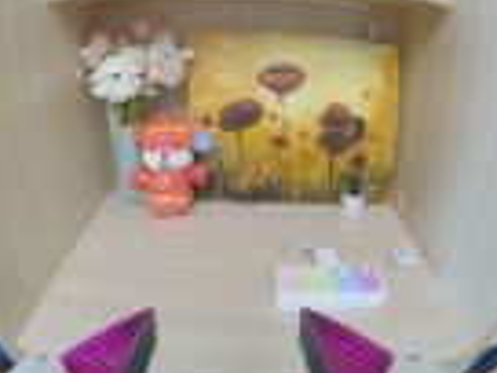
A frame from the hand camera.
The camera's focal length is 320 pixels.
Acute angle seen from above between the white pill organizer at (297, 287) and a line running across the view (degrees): 3
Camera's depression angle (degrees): 28
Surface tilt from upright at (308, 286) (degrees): 88
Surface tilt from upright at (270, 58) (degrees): 12
